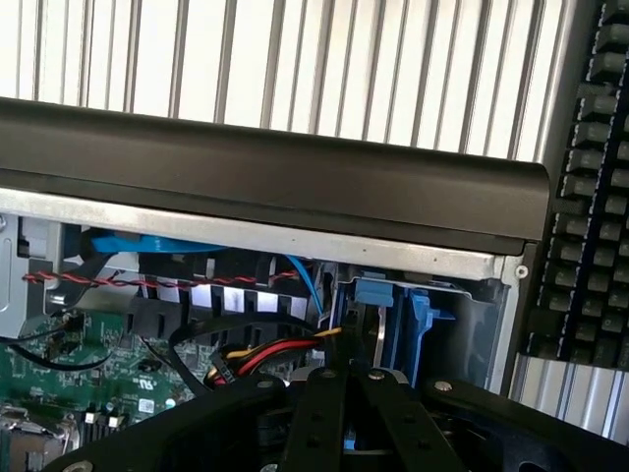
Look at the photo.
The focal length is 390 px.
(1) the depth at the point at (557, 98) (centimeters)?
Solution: It's about 30.2 cm away.
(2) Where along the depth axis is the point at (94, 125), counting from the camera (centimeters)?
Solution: The point at (94, 125) sits about 15.7 cm away.
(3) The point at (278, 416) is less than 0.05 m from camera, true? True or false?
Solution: False.
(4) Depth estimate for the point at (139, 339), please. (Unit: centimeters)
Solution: It's about 32.6 cm away.
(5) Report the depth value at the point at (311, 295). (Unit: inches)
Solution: Looks like 8.9 in.
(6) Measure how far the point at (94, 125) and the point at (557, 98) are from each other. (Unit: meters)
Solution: ~0.323 m
